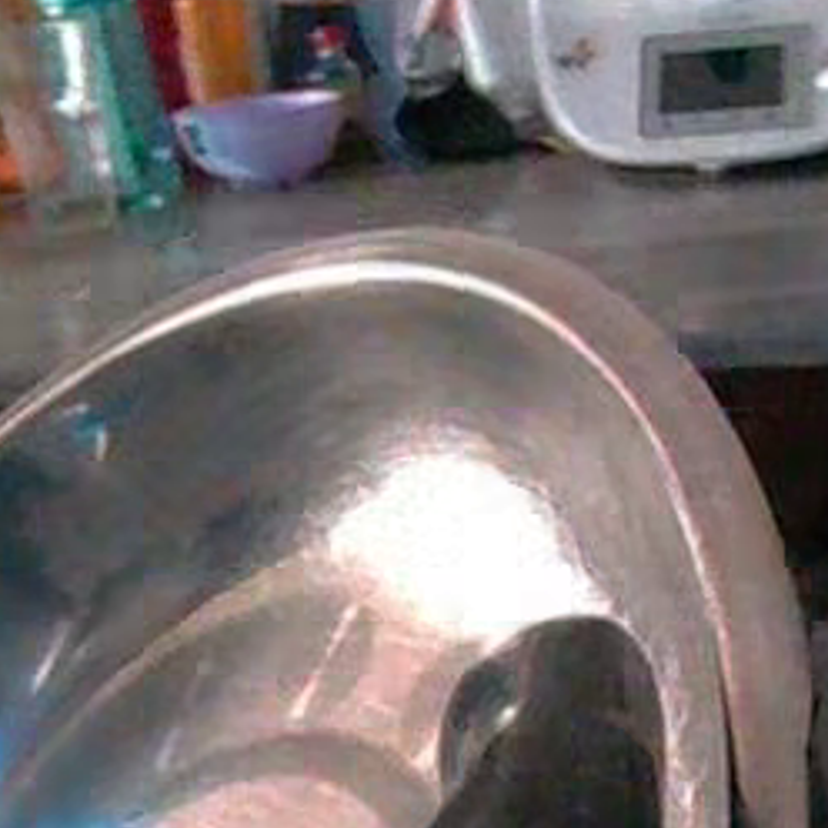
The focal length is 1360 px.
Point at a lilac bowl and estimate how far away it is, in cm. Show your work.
Position in the image: (272, 138)
Opposite edges: (181, 138), (335, 138)
Size in the image = 335 - 181 = 154 px
True size ≈ 12.0 cm
Distance = focal length * true size / size in the image = 1360 * 12.0 / 154 = 106.0 cm
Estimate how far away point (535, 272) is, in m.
0.128
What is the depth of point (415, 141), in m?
1.145
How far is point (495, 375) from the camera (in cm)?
14.0
